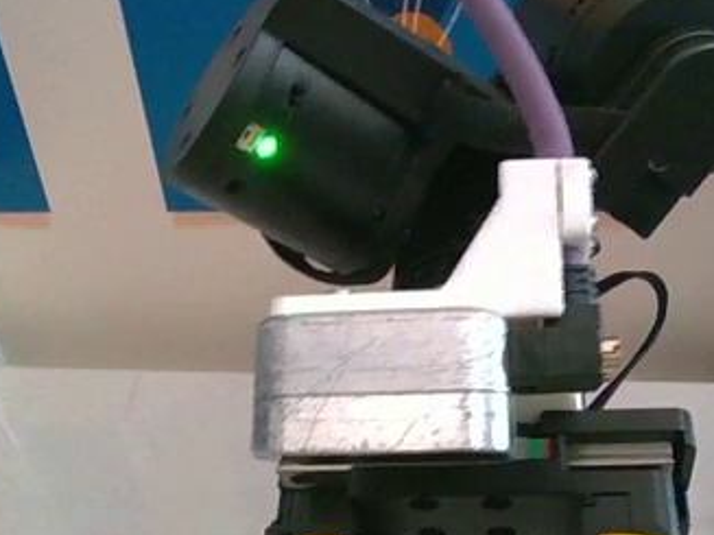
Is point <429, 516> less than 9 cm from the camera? No.
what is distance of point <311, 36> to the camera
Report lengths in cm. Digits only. 21.7
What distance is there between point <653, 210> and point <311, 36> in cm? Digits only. 10.1
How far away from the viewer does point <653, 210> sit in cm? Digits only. 22.5
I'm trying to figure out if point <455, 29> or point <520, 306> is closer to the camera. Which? point <520, 306>
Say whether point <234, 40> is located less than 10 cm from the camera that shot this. No.
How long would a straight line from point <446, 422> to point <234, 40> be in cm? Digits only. 14.7
